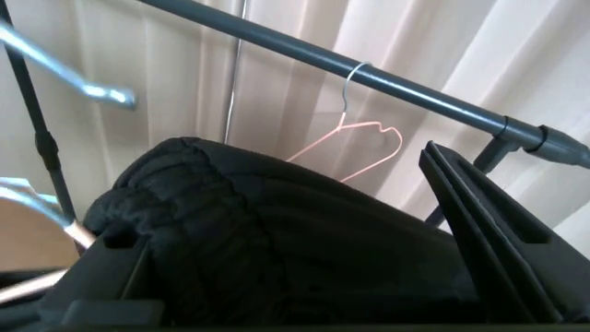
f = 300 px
* **distance from camera to the point at (349, 142):** 706 millimeters
* **distance camera to the point at (187, 104):** 757 millimeters
* **camera range to the point at (560, 155):** 324 millimeters
* **the point at (356, 41) distance from lens:** 562 millimeters
* **range offset the point at (312, 133) behind the point at (368, 80):** 365 millimeters
* **the point at (278, 145) depth (from camera):** 769 millimeters
* **dist the point at (187, 104) to the point at (312, 133):** 326 millimeters
